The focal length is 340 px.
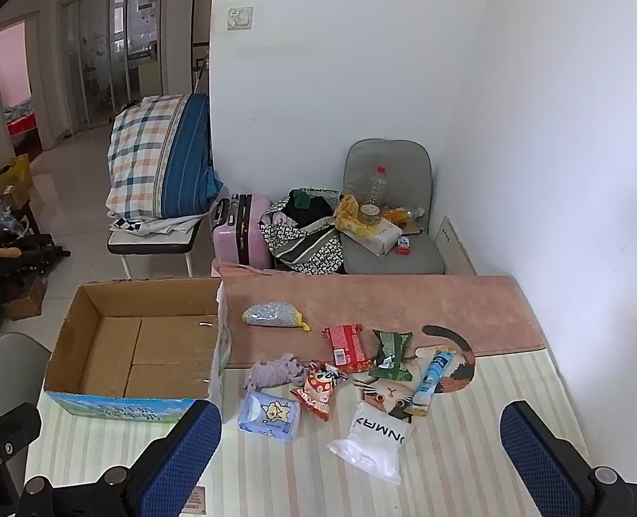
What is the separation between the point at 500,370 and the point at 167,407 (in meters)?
0.640

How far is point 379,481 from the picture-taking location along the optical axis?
0.440 metres

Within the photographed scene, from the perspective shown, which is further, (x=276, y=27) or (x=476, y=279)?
(x=276, y=27)

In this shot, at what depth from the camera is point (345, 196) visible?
1.380m

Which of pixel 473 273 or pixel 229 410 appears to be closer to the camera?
pixel 229 410

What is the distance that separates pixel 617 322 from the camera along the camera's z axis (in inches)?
17.51

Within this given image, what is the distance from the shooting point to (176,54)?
3.030m

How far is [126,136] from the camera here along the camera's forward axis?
1.222m

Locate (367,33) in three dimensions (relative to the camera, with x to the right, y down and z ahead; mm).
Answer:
(142, -820, 1000)

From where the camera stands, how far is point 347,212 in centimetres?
132.6

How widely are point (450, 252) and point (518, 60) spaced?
0.767 metres

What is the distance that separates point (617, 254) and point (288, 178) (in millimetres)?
1232

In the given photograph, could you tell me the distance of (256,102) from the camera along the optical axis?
1.187 m

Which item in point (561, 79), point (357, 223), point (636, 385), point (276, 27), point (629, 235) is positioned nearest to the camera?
point (636, 385)

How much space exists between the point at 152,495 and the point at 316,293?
0.672 meters

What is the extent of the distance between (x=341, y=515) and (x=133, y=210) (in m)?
1.303

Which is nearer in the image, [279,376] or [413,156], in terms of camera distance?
[279,376]

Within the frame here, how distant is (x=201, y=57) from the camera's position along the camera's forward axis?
3079mm

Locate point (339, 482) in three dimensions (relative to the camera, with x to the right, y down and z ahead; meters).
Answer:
(0.025, 0.348, 0.439)

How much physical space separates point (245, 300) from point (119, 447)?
1.315ft

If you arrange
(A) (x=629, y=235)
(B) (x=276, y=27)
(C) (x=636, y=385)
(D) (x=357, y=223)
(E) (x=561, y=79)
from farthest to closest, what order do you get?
(D) (x=357, y=223), (B) (x=276, y=27), (E) (x=561, y=79), (A) (x=629, y=235), (C) (x=636, y=385)

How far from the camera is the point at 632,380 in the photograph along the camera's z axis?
1.253 ft

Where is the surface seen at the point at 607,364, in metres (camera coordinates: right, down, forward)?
(0.571, 0.191, 0.454)
